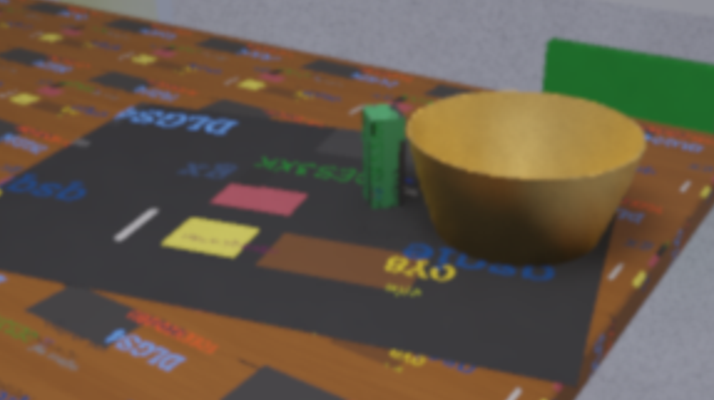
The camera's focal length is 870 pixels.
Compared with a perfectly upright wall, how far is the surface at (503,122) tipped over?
15°
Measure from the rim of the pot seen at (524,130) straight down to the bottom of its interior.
6.5 cm
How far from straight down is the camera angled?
64°
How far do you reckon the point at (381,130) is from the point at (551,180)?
14.1 cm
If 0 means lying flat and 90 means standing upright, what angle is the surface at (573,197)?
76°
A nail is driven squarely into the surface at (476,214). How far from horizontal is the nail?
17°
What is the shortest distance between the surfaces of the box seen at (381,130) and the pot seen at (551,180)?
0.6 cm
